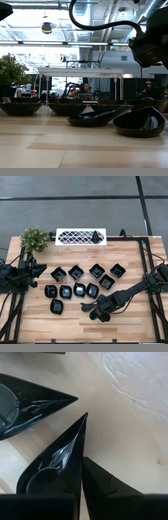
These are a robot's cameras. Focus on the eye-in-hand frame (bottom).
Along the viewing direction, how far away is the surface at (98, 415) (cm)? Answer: 11.5 centimetres
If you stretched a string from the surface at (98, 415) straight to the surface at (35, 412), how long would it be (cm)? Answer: 4.6 centimetres
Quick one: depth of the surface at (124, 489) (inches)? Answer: 2.5 inches
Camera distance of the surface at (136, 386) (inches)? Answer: 4.1 inches
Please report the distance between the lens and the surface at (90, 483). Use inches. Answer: 3.1 inches
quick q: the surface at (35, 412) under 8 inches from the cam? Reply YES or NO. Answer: YES
